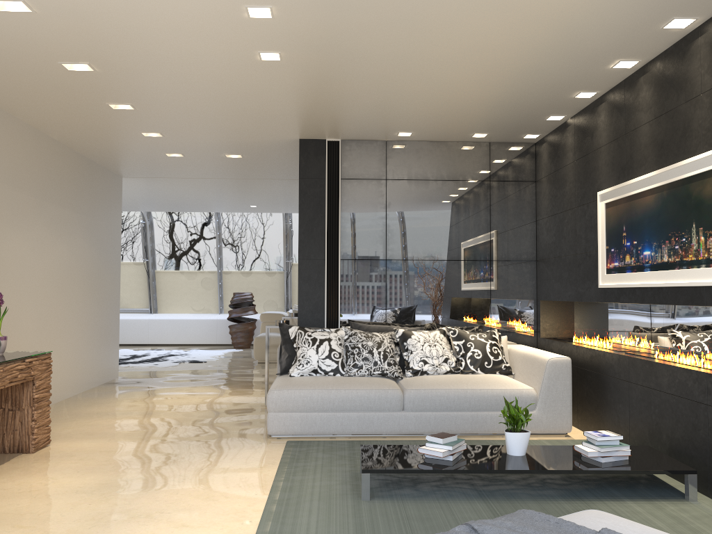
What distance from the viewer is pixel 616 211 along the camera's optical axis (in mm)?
4892

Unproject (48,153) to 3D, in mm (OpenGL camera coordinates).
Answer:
(-3292, 1216, -6598)

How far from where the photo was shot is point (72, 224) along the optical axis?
724 cm

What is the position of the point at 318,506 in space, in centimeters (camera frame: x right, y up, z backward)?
(-22, -137, -352)

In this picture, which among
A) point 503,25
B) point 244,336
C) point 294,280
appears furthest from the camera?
point 294,280

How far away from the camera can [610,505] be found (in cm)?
356

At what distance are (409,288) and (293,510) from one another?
354 centimetres

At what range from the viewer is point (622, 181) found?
481 centimetres

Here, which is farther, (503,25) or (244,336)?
(244,336)

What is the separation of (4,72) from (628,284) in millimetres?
5010

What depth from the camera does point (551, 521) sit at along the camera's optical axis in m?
2.08

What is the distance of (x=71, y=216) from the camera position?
23.6ft

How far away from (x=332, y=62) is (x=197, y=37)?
3.18 ft

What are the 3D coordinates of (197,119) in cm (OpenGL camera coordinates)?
(-154, 143, -598)

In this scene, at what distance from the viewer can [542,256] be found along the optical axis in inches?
259

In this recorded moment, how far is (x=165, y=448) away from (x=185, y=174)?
4.88 meters

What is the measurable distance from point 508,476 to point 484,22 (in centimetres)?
293

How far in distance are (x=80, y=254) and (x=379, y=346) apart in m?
4.03

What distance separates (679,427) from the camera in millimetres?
4014

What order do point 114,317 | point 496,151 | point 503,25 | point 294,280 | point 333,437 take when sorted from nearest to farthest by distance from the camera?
point 503,25
point 333,437
point 496,151
point 114,317
point 294,280

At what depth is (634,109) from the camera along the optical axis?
4629 mm

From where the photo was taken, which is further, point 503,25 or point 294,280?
point 294,280

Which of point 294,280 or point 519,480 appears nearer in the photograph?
point 519,480
